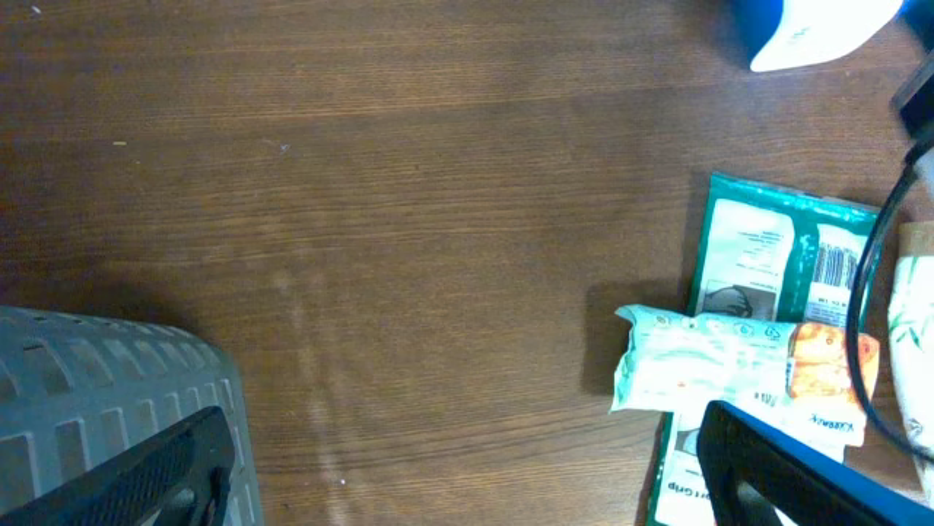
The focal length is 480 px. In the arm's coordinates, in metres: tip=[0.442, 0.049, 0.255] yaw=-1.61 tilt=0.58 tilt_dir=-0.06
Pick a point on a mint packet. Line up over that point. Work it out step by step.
Mint packet: pixel (782, 234)
Where the gripper would land: (462, 352)
Gap right in the image ≈ 0.242 m
Gap up in the image ≈ 0.091 m
Image right, in the arm's axes = (cos(yaw), sin(yaw)) = (cos(-1.61), sin(-1.61)) = (-0.039, -0.999)
Image up, in the arm's axes = (-sin(yaw), cos(yaw)) = (0.999, -0.039)
Move = gap right · image right + gap up · image up = 0.242 · (-0.039, -0.999) + 0.091 · (0.999, -0.039) = (0.081, -0.245) m
New position = tip + move = (0.442, 0.049) + (0.081, -0.245) = (0.523, -0.196) m
Distance to move = √(0.081² + (-0.245)²) = 0.258 m
Lined up before the move (within 0.02 m)? 0.258 ≥ 0.02, so no
